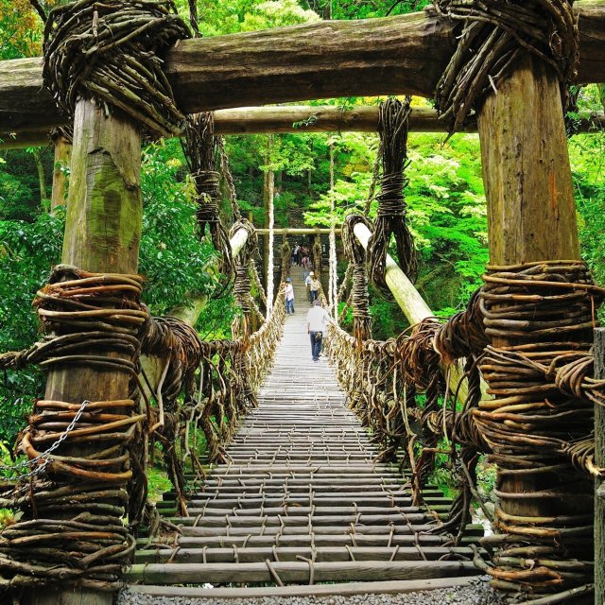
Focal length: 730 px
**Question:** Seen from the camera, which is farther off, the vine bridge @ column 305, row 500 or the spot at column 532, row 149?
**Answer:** vine bridge @ column 305, row 500

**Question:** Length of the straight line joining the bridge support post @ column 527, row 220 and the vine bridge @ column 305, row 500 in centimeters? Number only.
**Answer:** 212

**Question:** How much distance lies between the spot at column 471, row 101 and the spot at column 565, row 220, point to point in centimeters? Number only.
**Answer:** 72

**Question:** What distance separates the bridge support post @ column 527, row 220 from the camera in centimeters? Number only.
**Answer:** 339

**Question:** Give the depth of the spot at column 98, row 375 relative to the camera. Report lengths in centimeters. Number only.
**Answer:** 336

